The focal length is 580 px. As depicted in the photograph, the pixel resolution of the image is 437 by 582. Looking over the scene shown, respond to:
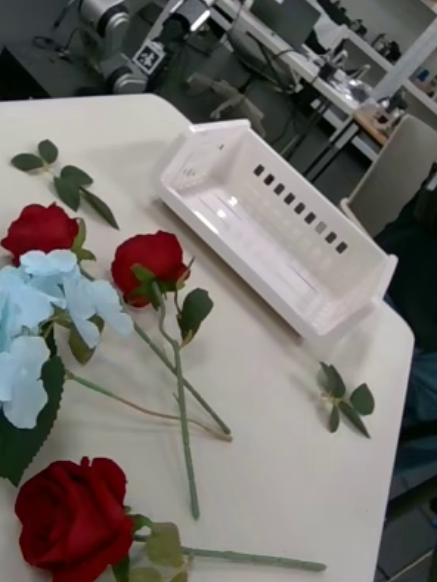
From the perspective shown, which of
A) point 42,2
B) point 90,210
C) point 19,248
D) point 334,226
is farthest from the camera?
point 42,2

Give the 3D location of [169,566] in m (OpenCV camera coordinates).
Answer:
(-0.037, 0.205, 0.437)

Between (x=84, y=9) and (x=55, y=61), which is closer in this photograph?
(x=84, y=9)

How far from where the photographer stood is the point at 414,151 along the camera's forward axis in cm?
174.9

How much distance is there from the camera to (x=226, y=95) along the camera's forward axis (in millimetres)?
4019

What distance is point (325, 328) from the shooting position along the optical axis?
86.2 centimetres

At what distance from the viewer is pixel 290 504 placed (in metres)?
0.603

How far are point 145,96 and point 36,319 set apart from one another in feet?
2.754

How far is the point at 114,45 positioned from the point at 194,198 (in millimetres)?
1545

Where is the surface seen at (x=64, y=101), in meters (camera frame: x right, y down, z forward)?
(-0.250, -0.309, 0.913)

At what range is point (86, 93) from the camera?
8.065 ft

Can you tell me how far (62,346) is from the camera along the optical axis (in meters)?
0.550

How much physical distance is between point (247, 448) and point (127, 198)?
15.67 inches

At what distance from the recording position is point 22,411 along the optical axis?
0.393 metres

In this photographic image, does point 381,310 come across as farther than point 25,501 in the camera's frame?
Yes

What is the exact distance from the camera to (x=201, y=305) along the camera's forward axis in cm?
62.2

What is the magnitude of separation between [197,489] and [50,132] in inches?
21.59

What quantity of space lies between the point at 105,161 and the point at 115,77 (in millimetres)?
1702

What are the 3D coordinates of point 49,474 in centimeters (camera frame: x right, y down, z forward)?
(-11.5, 12.5, 39.1)

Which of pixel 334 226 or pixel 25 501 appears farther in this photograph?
pixel 334 226

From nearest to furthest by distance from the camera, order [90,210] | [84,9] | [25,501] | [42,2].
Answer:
[25,501], [90,210], [84,9], [42,2]

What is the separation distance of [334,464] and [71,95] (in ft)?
6.861

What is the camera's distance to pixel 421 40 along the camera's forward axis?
17.431 feet
